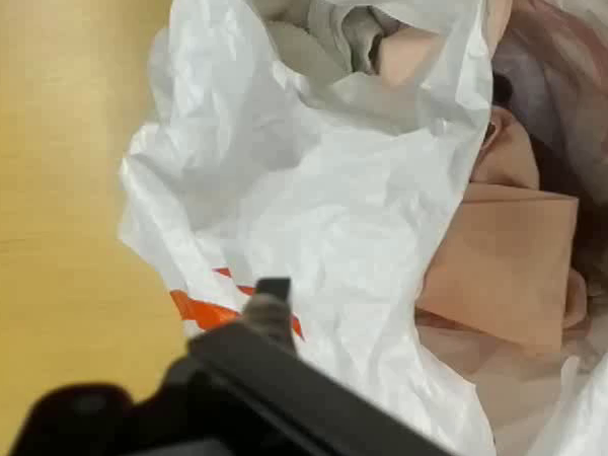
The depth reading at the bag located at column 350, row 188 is thirty-one centimetres.
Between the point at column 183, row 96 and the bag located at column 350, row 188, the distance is fourteen centimetres.
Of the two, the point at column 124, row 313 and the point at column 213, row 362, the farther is the point at column 124, row 313.
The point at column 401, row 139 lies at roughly twenty-eight centimetres from the camera.
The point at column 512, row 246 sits forty-three centimetres from the camera.
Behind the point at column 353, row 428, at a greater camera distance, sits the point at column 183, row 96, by thirty centimetres.
